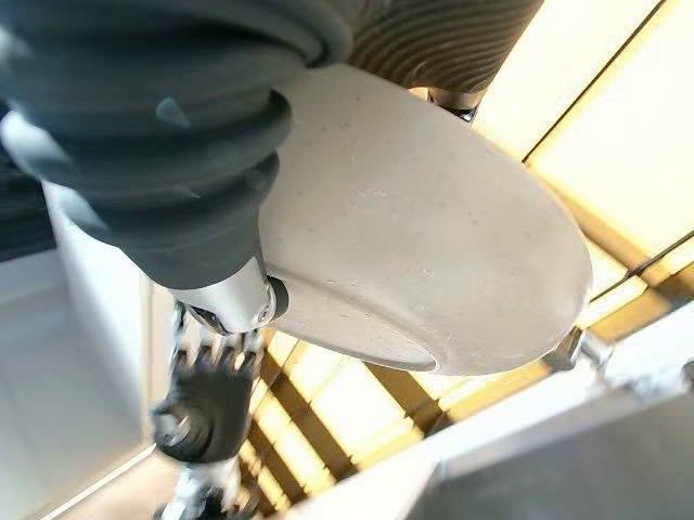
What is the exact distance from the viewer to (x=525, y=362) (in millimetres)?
124

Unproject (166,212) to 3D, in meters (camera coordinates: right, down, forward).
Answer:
(-0.031, -0.012, 0.065)

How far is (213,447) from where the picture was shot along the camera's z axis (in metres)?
0.27

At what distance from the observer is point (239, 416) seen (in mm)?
274

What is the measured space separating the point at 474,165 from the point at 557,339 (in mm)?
75

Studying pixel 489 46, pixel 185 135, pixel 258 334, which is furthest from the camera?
pixel 258 334

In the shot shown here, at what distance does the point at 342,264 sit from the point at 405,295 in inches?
0.78

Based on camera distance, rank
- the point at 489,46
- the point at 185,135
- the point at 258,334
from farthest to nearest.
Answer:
the point at 258,334 > the point at 489,46 > the point at 185,135

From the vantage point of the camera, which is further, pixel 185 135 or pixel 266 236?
pixel 266 236

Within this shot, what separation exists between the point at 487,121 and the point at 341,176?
79.4 cm

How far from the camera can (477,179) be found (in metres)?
0.08

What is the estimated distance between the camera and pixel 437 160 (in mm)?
75

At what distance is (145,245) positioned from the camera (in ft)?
0.23

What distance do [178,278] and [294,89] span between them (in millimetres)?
52

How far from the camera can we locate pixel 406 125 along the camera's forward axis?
7.2cm

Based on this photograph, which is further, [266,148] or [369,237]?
[369,237]

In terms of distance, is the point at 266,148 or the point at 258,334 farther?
the point at 258,334

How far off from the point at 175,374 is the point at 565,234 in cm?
25.7

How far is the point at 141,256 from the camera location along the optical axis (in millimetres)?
78

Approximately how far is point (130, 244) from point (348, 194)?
0.05m

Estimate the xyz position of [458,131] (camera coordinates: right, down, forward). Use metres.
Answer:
(0.027, -0.031, 0.072)

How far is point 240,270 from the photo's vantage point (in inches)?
3.47

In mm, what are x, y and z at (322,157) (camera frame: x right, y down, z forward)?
(-2, -28, 81)
